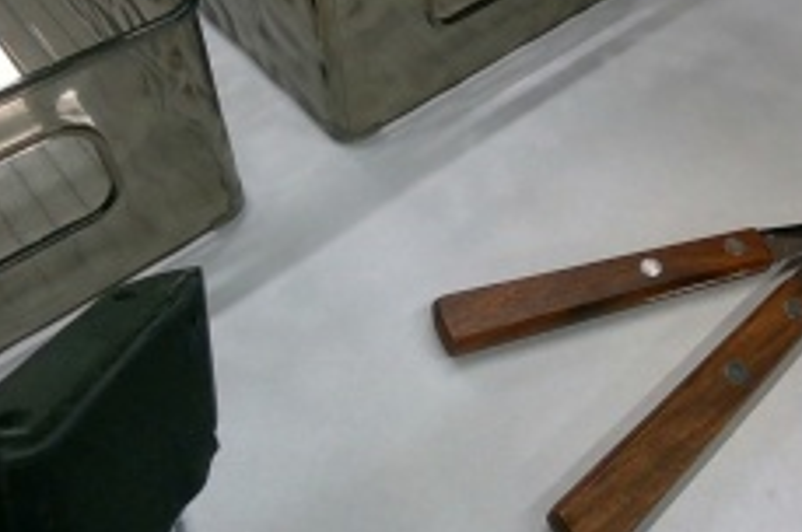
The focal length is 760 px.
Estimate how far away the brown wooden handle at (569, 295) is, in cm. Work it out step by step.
Physical span ≈ 9.8 cm
Opposite edges: (439, 328), (769, 246)
Apparent span = √((769 − 439)² + (328 − 246)²) = 340 px
Distance from the camera = focal length × physical span ÷ apparent span = 760 × 9.8 ÷ 340 = 21.9 cm
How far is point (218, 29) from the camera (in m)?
0.276
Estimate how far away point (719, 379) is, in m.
0.193
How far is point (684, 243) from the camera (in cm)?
21.8
